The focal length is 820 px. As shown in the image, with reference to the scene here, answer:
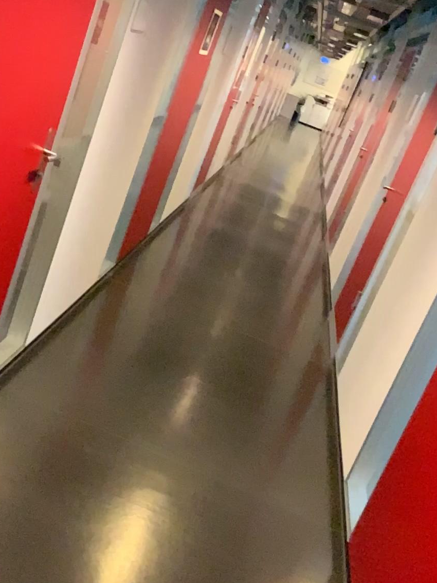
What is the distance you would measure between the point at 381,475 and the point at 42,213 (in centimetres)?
161

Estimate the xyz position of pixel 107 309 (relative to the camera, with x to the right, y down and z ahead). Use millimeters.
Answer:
(-627, 102, 4607)

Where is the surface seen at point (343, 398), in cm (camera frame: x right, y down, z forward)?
(62, 53, 414)

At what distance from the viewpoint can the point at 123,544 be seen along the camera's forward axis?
2.64 meters

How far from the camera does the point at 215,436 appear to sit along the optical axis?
3.65 meters

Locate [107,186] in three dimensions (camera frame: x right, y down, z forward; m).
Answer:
(-0.57, -0.54, 4.16)

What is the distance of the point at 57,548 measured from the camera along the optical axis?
98.4 inches

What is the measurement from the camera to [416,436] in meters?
2.65

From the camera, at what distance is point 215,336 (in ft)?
15.7

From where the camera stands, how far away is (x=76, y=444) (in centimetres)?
312

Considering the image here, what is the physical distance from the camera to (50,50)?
2407 millimetres

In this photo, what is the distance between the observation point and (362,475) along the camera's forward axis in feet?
10.2

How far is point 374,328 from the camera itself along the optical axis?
413 centimetres
